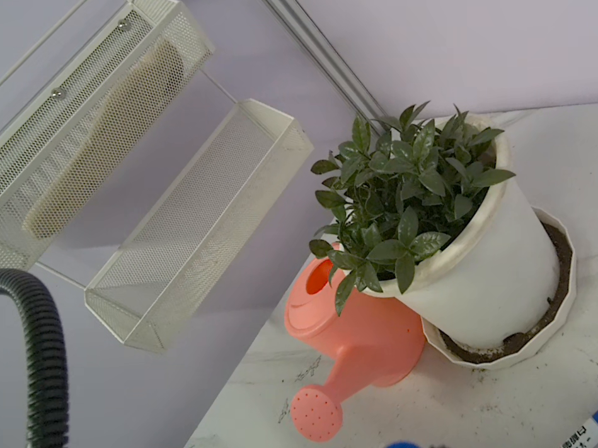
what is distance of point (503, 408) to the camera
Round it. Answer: about 13 in
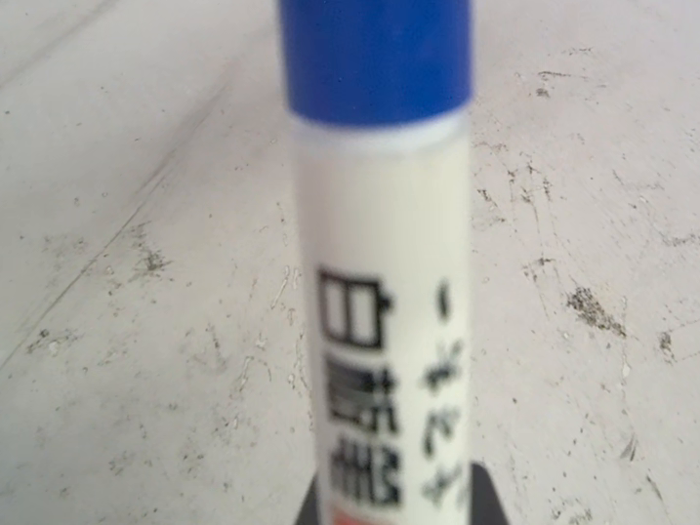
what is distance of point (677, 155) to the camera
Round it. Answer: about 14 in
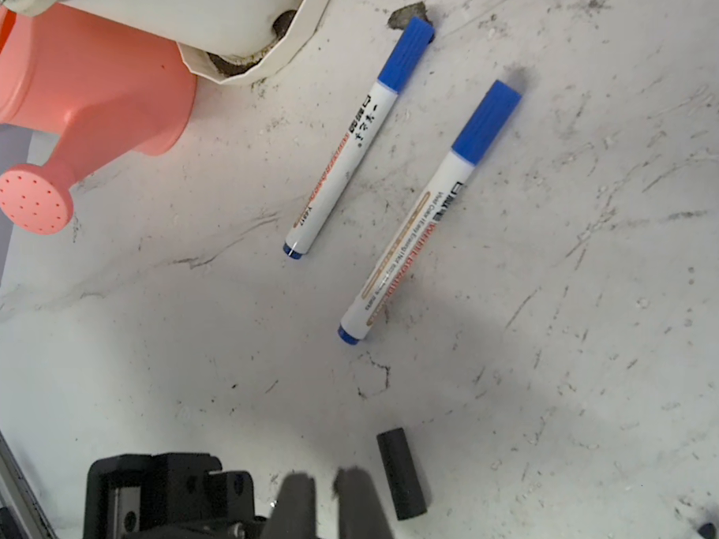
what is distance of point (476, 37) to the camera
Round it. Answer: about 10 in
